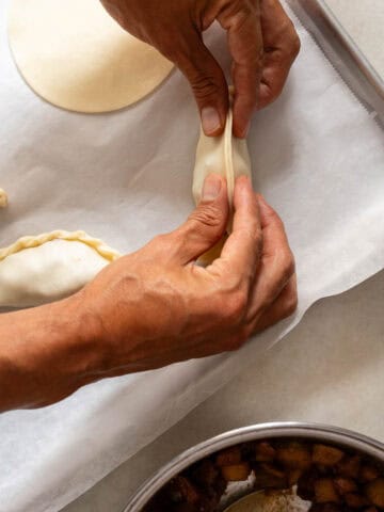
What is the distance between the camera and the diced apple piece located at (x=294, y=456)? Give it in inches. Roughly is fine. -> Roughly 26 in.
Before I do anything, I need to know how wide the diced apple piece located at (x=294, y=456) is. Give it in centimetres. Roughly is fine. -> About 2 cm, judging by the image.
